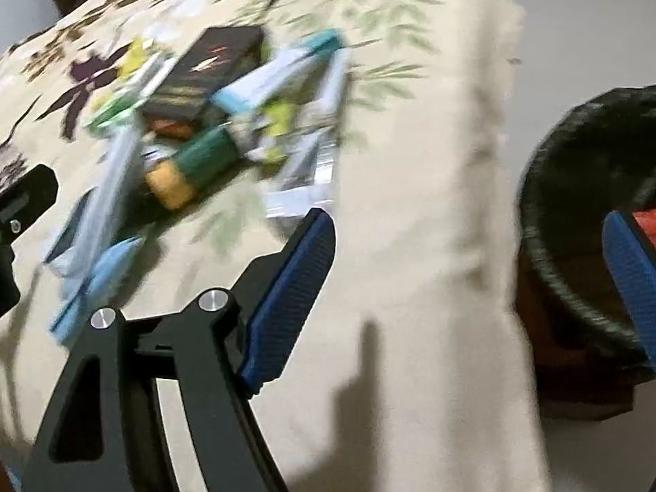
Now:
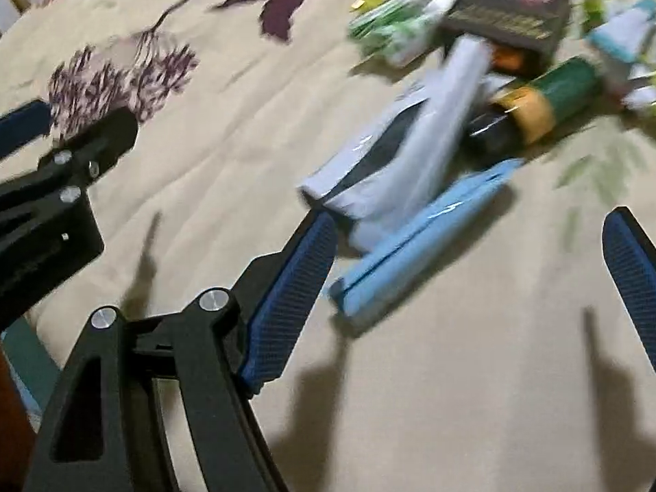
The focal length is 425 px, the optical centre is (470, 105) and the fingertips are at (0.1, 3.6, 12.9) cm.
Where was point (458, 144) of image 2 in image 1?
[124, 216]
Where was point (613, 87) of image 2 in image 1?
[241, 142]
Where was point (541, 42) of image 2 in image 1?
[196, 110]
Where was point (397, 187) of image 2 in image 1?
[80, 254]
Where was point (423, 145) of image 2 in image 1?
[91, 223]
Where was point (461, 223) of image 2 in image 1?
[112, 278]
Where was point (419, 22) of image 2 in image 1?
[130, 110]
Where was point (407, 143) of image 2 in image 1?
[82, 223]
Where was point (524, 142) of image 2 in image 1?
[167, 207]
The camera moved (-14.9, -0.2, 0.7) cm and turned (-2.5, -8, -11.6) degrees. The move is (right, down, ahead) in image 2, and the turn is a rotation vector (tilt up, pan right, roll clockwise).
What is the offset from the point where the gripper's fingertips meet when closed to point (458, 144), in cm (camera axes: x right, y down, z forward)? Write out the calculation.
In image 1: (124, 216)
Lens distortion: too large to triangulate
Depth by eye ≈ 17.6 cm
Right of the camera = (x - centre x) × depth / focal length = (458 - 470) × 17.6 / 425 = -0.5 cm
Down from the camera = (y - centre y) × depth / focal length = (144 - 105) × 17.6 / 425 = 1.6 cm
From the fingertips = (right, down, depth) - fingertips = (-0.5, 1.6, 17.6) - (0.1, 3.6, 12.9) = (-0.6, -2.0, 4.7) cm
Between the fingers? no
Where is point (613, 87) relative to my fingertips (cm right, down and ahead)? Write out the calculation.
In image 1: (241, 142)
Lens distortion: too large to triangulate
Depth by eye ≈ 19.1 cm
Right of the camera ≈ 6.7 cm
Down from the camera ≈ -0.9 cm
From the fingertips = (right, down, depth) - fingertips = (6.7, -0.9, 19.1) - (0.1, 3.6, 12.9) = (6.6, -4.5, 6.2) cm
Between the fingers? no
